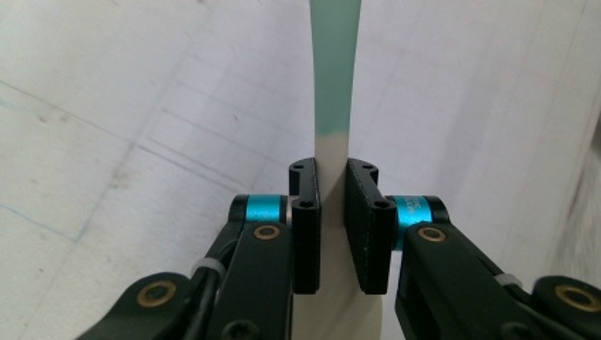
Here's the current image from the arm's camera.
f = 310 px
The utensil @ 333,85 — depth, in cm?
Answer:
Looks like 8.6 centimetres.
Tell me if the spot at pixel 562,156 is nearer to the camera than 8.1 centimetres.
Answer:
no
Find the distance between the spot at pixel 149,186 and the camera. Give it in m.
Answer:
Close to 0.179 metres.
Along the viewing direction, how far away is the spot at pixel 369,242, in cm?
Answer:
It's 7.6 centimetres away.
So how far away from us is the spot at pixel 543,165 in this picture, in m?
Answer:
Approximately 0.179 metres.
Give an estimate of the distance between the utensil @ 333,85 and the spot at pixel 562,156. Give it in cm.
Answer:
I get 17.4 centimetres.
